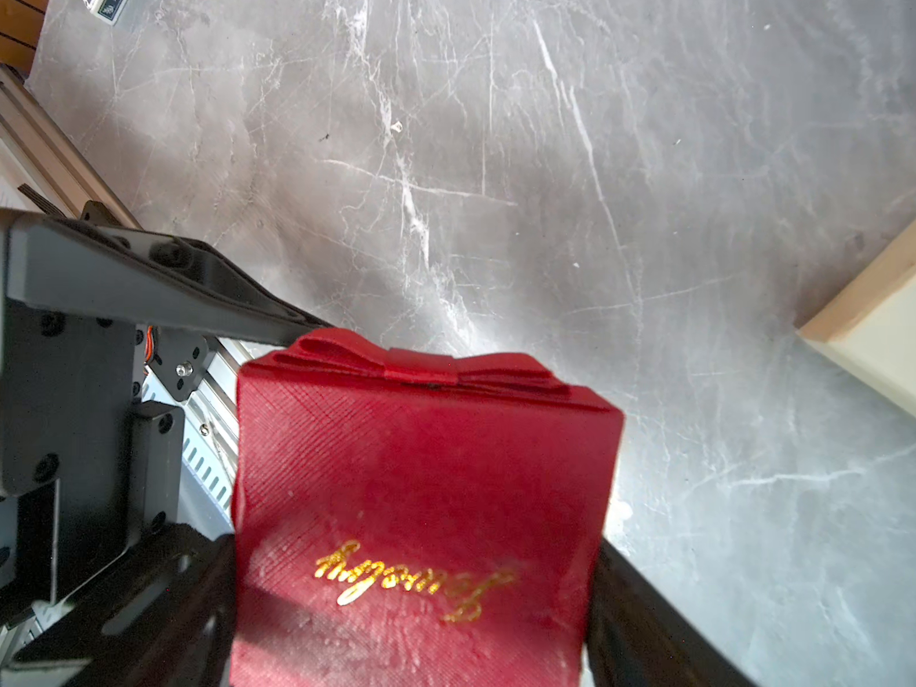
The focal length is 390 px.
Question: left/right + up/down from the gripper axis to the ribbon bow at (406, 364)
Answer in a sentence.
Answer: The alignment correction needed for the ribbon bow at (406, 364) in gripper coordinates is 1 mm left and 42 mm up.

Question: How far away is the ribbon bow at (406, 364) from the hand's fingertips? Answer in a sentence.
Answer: The gap from the gripper tips to the ribbon bow at (406, 364) is around 44 mm.

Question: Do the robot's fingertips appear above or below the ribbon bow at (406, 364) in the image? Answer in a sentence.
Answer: The robot's fingertips appear below the ribbon bow at (406, 364) in the image.

